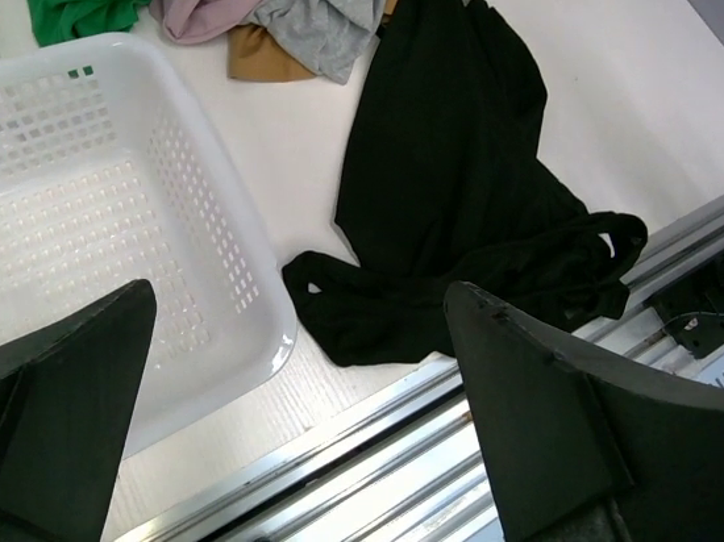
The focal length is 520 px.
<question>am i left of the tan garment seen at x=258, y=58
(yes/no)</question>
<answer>no</answer>
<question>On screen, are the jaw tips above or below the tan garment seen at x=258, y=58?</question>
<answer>below</answer>
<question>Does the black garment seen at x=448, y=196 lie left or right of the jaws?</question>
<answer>right</answer>
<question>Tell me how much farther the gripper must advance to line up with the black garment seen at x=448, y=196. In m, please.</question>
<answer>about 0.251 m</answer>
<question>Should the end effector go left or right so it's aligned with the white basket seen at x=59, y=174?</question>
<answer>left</answer>
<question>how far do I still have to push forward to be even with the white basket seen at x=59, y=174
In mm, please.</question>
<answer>about 226 mm</answer>
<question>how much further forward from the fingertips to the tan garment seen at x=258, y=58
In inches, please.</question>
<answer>about 14.2 in</answer>
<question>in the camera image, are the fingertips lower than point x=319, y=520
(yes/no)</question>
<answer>no</answer>
